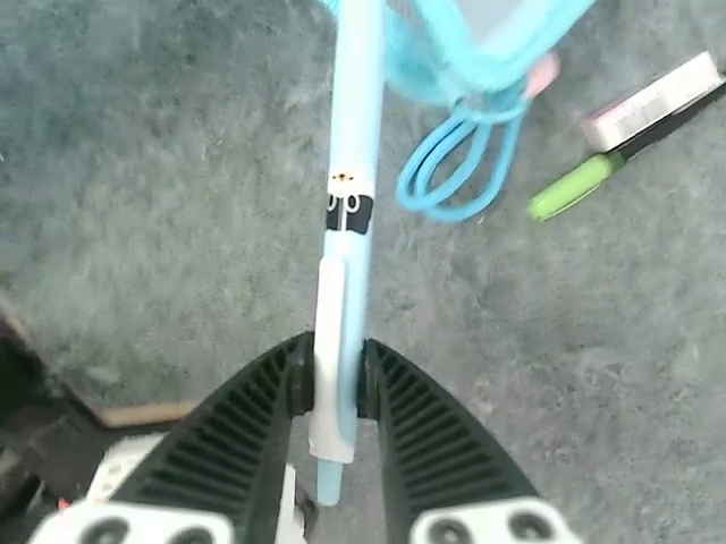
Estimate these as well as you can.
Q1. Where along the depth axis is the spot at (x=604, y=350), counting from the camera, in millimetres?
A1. 265 millimetres.

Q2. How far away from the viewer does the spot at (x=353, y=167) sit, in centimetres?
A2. Roughly 11.8 centimetres from the viewpoint.

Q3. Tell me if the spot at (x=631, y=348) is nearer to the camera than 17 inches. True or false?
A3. true

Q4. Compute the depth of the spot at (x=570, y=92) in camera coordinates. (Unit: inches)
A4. Approximately 9.5 inches.

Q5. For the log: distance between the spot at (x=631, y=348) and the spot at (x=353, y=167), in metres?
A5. I get 0.213 metres.

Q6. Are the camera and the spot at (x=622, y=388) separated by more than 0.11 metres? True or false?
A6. true

